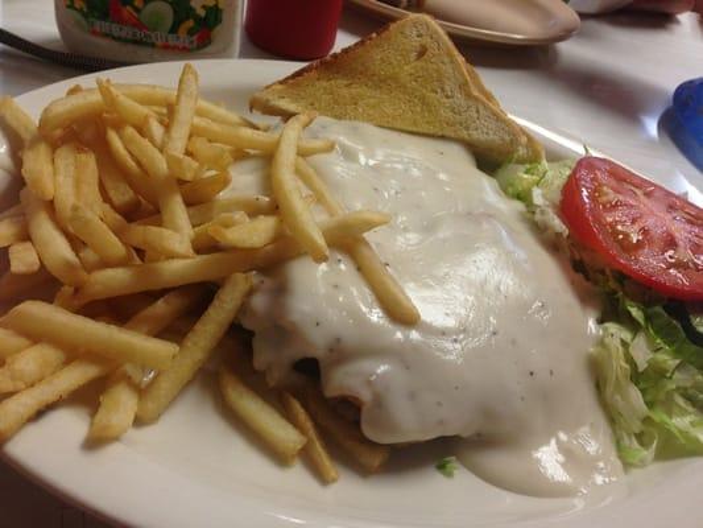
> how wide would u say the french fry seen at (218,262) is
Roughly is fine. Tell me briefly.
8 millimetres wide.
> Looking at this picture, how long is the toasted bread slice seen at (405,91)? Roughly is fine. Answer in a sentence.
I'd say 131 millimetres.
> I'm curious how long the french fry seen at (218,262) is. Roughly is fine. Tell me briefly.
Roughly 109 millimetres at its longest.
